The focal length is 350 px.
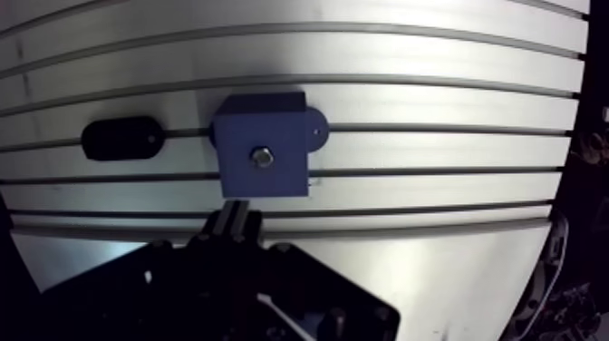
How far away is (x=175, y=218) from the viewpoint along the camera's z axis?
39.0cm

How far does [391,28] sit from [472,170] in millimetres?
187

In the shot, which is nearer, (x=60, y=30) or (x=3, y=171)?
(x=60, y=30)

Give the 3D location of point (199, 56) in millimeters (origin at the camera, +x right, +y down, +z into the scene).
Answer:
(-97, -118, 308)

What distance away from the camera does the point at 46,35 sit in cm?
28.5

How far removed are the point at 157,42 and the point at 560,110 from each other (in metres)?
0.460

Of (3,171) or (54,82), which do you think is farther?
(3,171)

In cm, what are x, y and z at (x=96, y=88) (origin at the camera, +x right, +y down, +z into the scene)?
(-21.9, -9.8, 31.7)

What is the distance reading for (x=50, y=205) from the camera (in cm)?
38.3

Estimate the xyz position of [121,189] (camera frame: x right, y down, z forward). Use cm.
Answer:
(-21.2, 1.1, 37.2)

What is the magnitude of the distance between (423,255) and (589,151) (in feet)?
5.353

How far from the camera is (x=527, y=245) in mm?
402

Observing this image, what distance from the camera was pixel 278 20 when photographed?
29.4cm

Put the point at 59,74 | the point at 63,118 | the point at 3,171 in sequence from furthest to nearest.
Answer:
the point at 3,171 → the point at 63,118 → the point at 59,74

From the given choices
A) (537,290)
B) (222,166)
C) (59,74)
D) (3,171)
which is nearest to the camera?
(222,166)

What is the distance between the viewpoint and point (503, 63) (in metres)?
0.308

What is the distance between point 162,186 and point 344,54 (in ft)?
0.791

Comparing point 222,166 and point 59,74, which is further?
point 59,74

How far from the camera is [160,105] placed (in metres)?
0.329

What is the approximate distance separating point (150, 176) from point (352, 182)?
0.228 m

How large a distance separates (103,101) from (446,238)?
1.395 ft

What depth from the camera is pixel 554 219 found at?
395 mm

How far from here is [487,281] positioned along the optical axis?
0.430 metres
